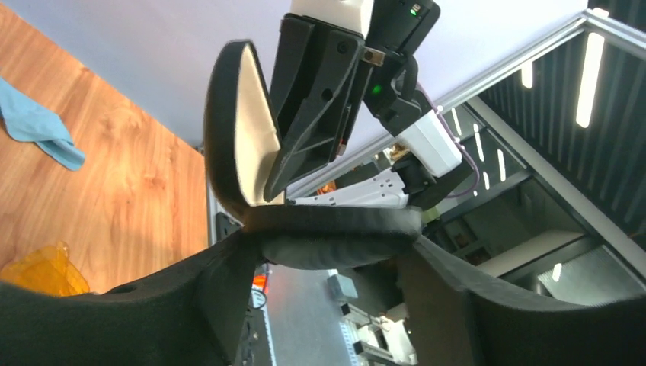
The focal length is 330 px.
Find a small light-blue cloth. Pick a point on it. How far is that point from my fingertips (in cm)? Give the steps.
Where the fingertips would meet: at (327, 227), depth ≈ 14.9 cm
Small light-blue cloth: at (34, 125), depth ≈ 36.6 cm
Ahead = object depth - fingertip depth = 36.6 - 14.9 = 21.7 cm
Right of the fingertips ≈ -33.1 cm
Down from the fingertips ≈ -8.7 cm
Straight-line distance = √(ahead² + right² + down²) = √(21.7² + (-33.1)² + (-8.7)²) = 40.5 cm
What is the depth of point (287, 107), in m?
0.227
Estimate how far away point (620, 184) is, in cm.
340.2
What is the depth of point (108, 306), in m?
0.048
